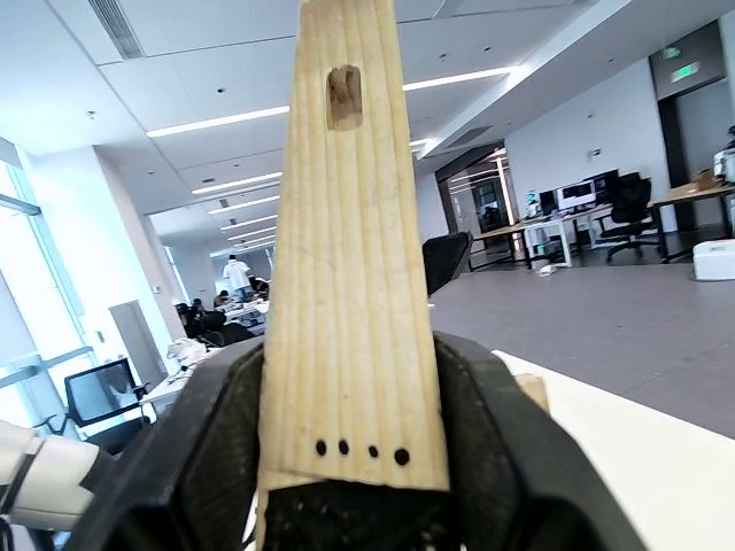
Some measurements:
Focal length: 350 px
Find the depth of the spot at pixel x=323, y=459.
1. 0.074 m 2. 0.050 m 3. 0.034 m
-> 1
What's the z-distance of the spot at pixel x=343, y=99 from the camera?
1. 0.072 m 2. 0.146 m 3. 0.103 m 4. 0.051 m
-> 3
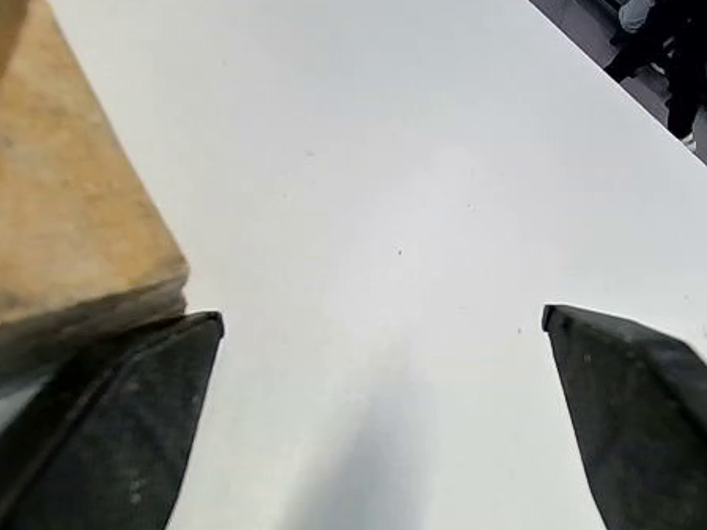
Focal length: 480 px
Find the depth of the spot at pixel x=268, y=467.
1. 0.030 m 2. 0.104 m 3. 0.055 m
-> 2
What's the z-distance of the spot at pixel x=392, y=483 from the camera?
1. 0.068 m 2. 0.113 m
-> 2
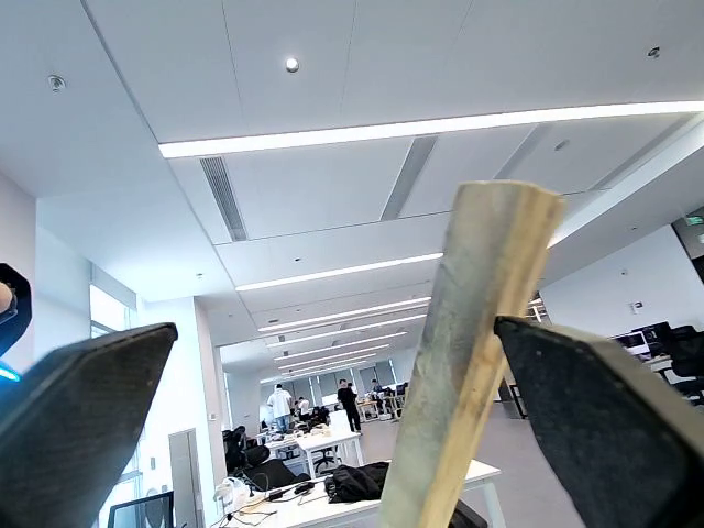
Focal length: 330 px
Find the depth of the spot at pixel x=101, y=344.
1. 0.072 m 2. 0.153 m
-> 1
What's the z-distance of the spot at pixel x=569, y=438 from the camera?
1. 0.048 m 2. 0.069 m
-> 2
